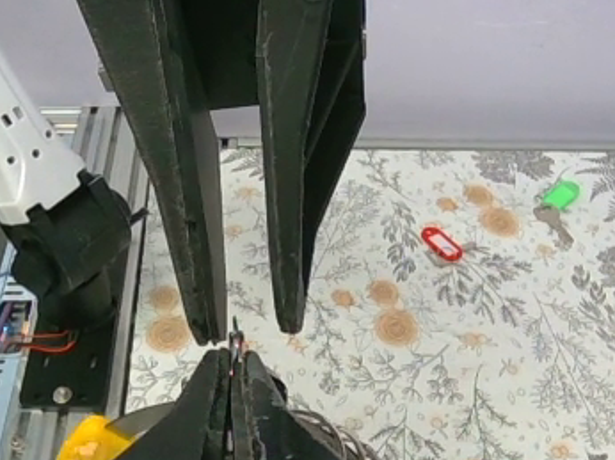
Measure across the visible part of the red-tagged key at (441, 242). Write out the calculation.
Real size: about 4.5 cm
Opposite edges: (426, 227), (457, 259)
Apparent size = sqrt((457 - 426)^2 + (259 - 227)^2) = 45 px
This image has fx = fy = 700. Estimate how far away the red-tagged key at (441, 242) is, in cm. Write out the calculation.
Depth = focal length * real size / apparent size = 700 * 4.5 / 45 = 70.0 cm
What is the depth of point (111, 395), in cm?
57.4
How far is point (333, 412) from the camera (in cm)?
56.4
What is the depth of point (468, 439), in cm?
54.8
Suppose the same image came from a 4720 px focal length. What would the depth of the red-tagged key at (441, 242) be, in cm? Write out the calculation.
Depth = focal length * real size / apparent size = 4720 * 4.5 / 45 = 472.0 cm
